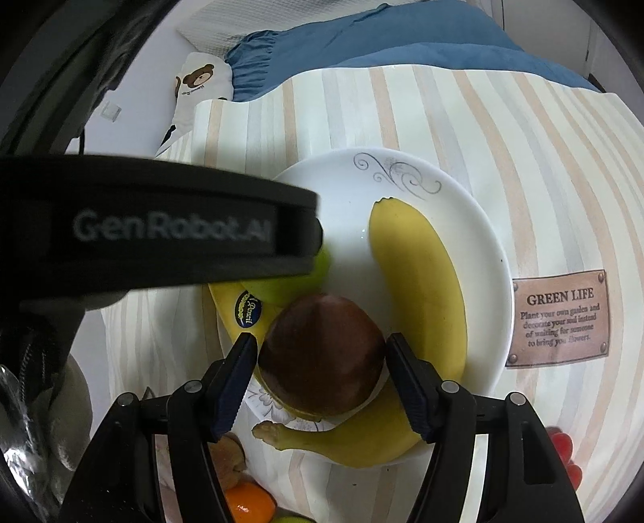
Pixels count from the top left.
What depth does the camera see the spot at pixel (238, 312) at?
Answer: I'd estimate 143 millimeters.
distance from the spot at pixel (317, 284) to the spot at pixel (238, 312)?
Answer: I'd say 51 millimeters.
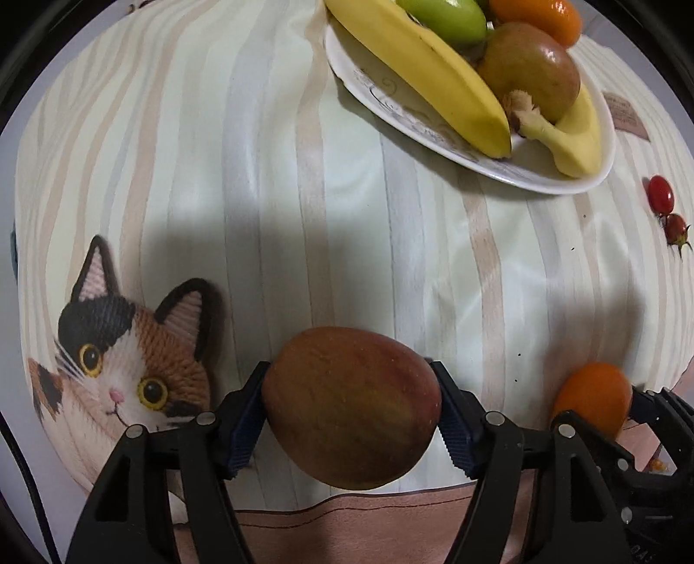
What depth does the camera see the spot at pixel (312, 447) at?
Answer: I'd estimate 79 millimeters.
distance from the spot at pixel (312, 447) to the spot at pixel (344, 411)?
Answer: I'd say 19 millimeters.
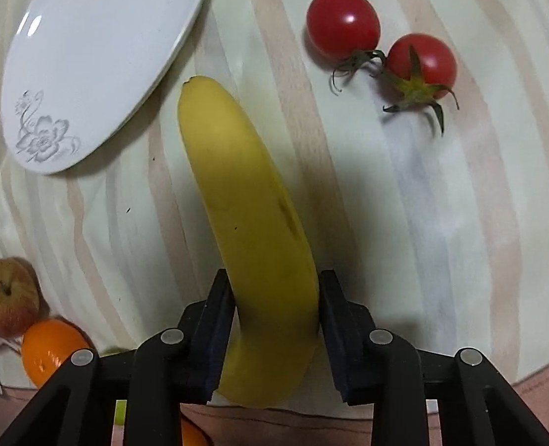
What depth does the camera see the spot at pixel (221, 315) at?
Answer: I'd estimate 86 millimeters.
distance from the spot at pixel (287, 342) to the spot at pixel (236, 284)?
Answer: I'd say 27 millimeters.
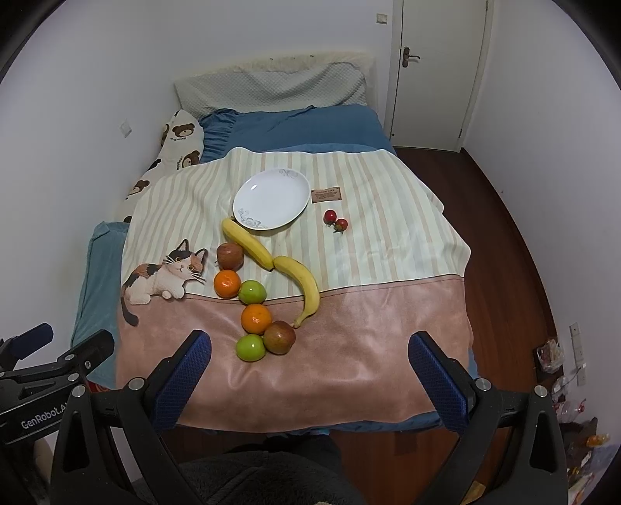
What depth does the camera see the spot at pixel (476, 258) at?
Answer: I'd estimate 1260 millimeters.
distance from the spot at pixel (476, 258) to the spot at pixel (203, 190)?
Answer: I'd say 1525 millimeters.
